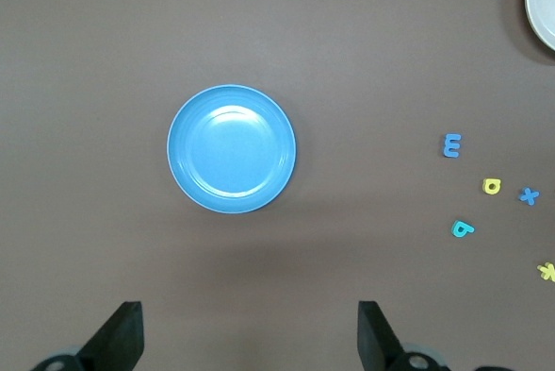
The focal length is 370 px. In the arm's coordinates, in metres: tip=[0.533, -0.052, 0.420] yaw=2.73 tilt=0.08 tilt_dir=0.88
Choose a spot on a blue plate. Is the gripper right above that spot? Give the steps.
Blue plate: at (230, 143)
Spot straight below the gripper: (273, 167)
Offset right in the picture ≈ -0.068 m
Offset up in the picture ≈ 0.038 m
Picture right, in the arm's axes = (cos(yaw), sin(yaw)) = (cos(2.73), sin(2.73)) = (-0.916, 0.400)
Picture up, in the arm's axes = (-sin(yaw), cos(yaw)) = (-0.400, -0.916)
Move = offset right × picture right + offset up × picture up = -0.068 × (-0.916, 0.400) + 0.038 × (-0.400, -0.916) = (0.047, -0.062) m
Goal = tip + move = (0.533, -0.052) + (0.047, -0.062) = (0.580, -0.114) m
Distance to move = √(0.047² + (-0.062)²) = 0.078 m
Lined up (within 0.02 m)? 0.078 ≥ 0.02, so no
